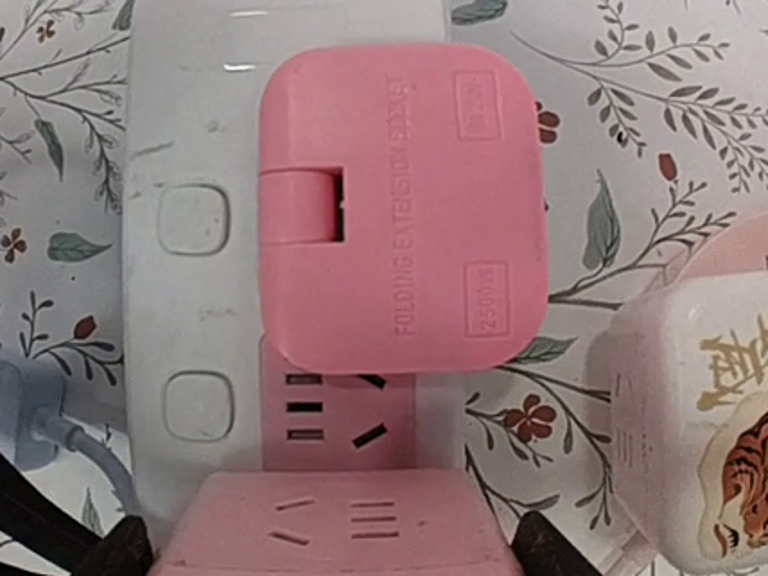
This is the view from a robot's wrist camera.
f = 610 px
Which of the pink adapter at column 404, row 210 or the white power strip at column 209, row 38 sits with a smaller gap to the image's upper border?
[a] the pink adapter
[b] the white power strip
=> b
If you swept your gaze across the photo from one side edge to the other, which edge, left or right, should you start from to reach the white power strip as early as possible?
[a] left
[b] right
=> a
If a scanner bar swept this photo starting at its right side, which would it pass over sooner, the pink adapter or the white power strip?
[a] the pink adapter
[b] the white power strip
=> a
